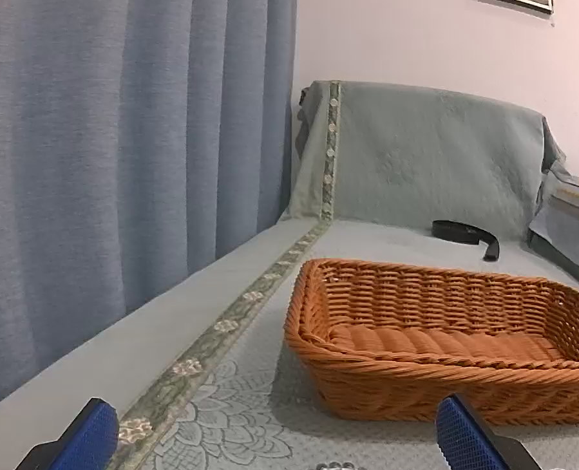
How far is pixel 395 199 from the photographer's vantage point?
44.57 inches

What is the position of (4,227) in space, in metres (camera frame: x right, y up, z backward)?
(-0.280, 0.018, -0.319)

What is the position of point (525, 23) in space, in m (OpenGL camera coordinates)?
(0.852, 0.807, -1.109)

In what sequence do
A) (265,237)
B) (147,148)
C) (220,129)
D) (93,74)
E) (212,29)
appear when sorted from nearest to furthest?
(93,74)
(147,148)
(212,29)
(220,129)
(265,237)

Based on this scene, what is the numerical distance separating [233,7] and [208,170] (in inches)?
14.92

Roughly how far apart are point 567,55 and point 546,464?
150.3 cm

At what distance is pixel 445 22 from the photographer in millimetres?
1186

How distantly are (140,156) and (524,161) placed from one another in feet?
3.497

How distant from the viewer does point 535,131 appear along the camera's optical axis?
1072 millimetres

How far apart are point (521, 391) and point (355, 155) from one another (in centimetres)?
102.5

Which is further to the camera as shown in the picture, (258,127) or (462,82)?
(462,82)

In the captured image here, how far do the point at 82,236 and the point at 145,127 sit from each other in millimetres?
216

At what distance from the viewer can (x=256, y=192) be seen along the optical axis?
96.2cm

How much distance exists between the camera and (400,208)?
3.697 ft

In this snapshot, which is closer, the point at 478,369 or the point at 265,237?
the point at 478,369

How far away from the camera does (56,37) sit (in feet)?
1.211

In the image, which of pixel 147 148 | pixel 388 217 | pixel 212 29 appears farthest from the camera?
pixel 388 217

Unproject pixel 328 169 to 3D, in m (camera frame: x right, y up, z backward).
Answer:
(0.118, 0.200, -1.182)

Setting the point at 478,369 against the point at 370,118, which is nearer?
the point at 478,369

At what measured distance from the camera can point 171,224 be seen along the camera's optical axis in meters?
0.631

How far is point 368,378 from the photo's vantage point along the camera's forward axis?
200 millimetres

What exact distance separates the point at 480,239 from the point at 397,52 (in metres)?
0.706

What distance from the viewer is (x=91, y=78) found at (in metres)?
0.409
